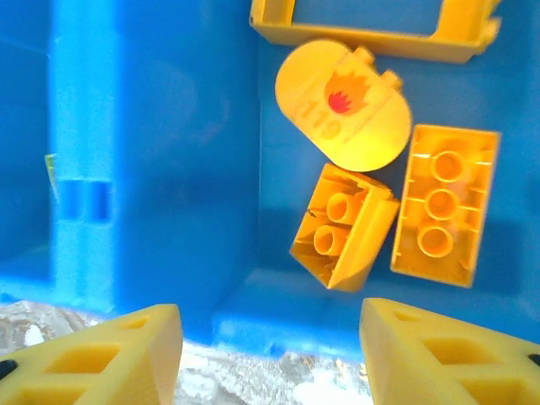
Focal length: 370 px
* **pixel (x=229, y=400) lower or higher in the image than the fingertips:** lower
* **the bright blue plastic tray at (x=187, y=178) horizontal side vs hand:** left
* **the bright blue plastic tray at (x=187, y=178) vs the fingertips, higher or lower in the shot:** higher
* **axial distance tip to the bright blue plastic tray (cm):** 5
